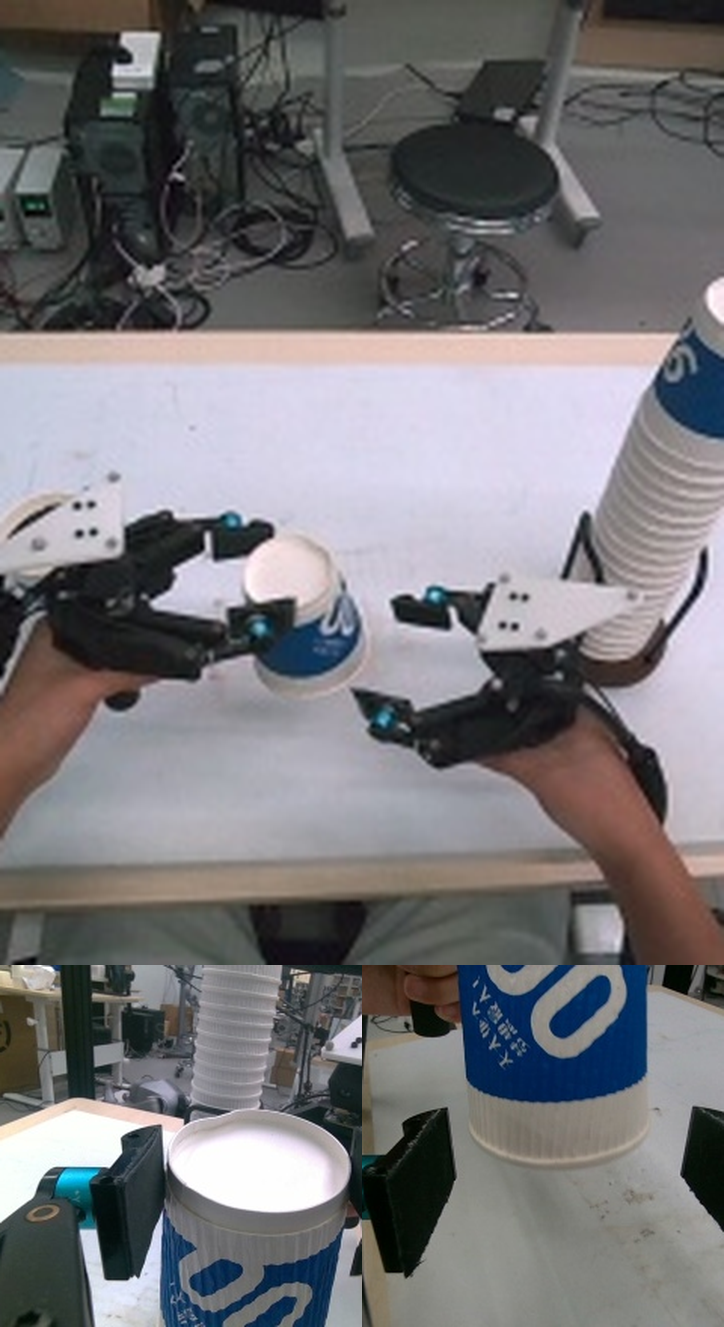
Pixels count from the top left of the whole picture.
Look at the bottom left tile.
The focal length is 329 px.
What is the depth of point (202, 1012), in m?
0.31
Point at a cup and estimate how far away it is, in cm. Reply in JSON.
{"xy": [255, 1265], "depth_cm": 8.1}
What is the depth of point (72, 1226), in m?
0.06
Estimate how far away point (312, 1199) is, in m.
0.09
